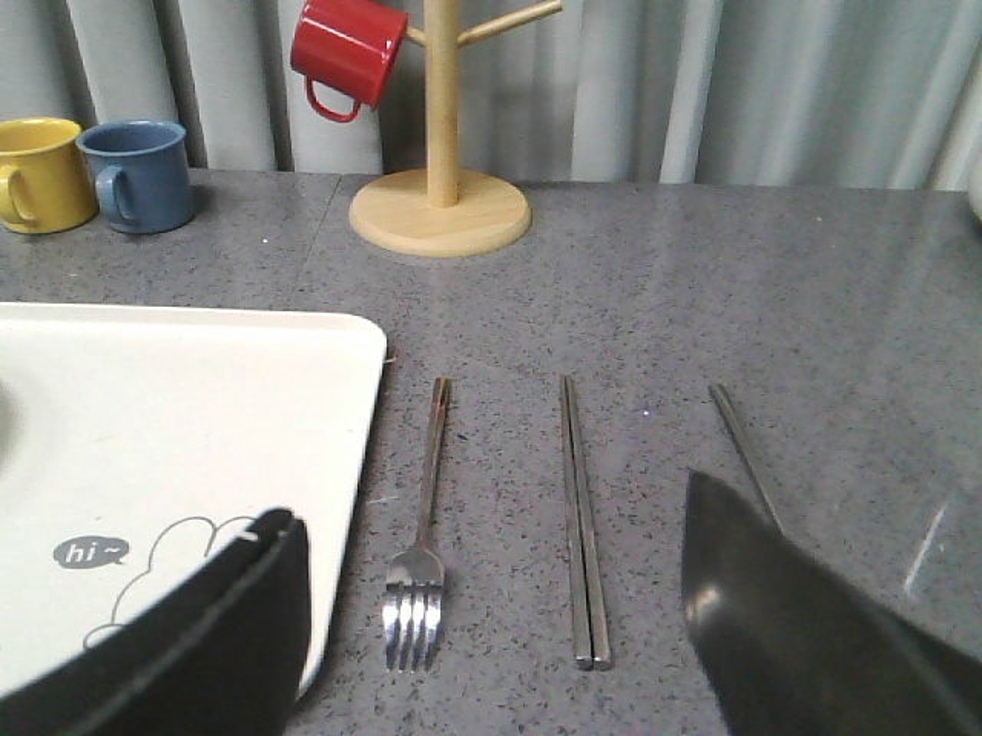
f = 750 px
Fingertips to the slim handle at (441, 387), what's the distance in mm?
The slim handle at (441, 387) is located 320 millimetres from the end effector's fingertips.
pointing at the fork: required horizontal and vertical move
Give it in mm.
Before approaching the fork, the arm must first move 34 millimetres to the left and 128 millimetres down.
Could you work out how far sideways the hand must move to line up with the white plate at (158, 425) in mm?
Lining my fingers up with the white plate takes a sideways move of 178 millimetres to the left.
Would moving the gripper 100 millimetres in its pointing direction leave it still before the white plate?
Yes.
